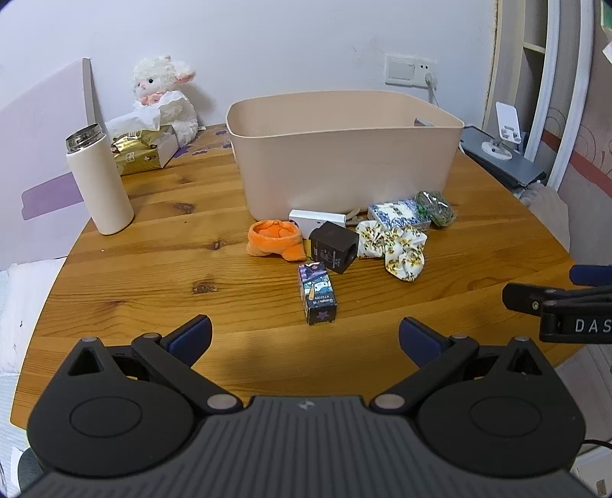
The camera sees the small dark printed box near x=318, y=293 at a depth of 23.4 cm.
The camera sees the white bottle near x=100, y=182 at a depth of 29.1 cm.
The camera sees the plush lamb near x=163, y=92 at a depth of 49.5 cm.
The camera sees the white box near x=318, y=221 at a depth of 29.9 cm.
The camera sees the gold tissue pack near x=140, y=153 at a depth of 46.1 cm.
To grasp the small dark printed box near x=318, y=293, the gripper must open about 2.7 cm.
